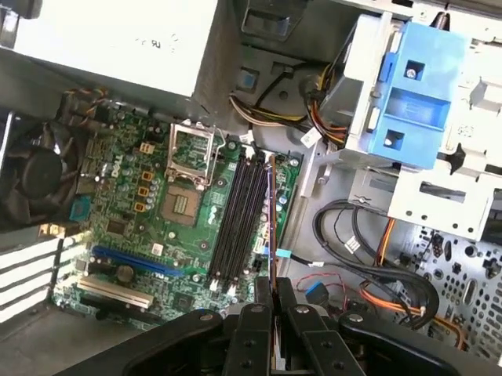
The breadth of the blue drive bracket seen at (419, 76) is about 4.5 cm.
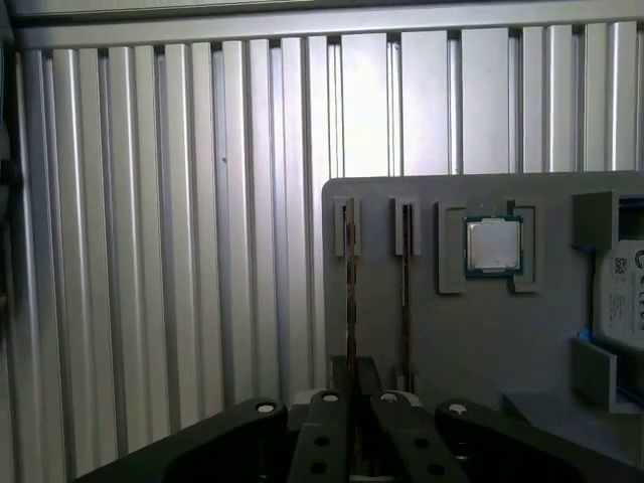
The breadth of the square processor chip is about 3.5 cm.
